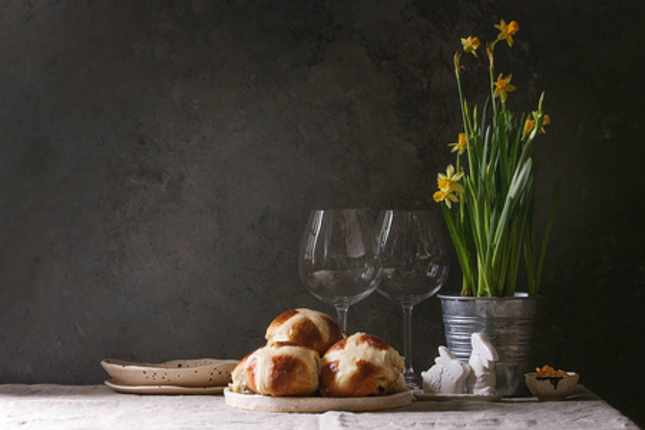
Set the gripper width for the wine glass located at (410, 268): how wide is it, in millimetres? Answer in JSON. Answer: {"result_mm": 80}
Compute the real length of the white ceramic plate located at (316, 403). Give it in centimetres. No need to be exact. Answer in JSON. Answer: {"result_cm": 21}
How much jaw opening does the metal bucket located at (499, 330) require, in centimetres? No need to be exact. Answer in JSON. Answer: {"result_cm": 11}
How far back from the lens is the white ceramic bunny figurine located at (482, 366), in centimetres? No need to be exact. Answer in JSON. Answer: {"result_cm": 152}
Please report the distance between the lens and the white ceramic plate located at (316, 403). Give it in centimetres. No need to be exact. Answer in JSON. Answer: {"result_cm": 142}
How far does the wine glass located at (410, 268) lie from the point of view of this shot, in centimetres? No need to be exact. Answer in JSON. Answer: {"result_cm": 159}
